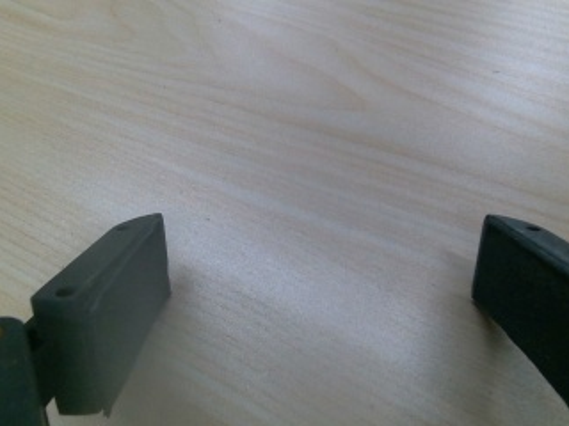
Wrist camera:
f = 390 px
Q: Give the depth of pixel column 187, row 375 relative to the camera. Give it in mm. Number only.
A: 93
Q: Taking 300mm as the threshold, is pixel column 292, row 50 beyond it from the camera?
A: no
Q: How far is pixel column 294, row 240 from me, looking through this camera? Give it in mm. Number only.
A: 110
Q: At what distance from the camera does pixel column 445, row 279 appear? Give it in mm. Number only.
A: 104
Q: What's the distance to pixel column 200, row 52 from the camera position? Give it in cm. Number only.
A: 14.7
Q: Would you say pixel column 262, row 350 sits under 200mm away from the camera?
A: yes
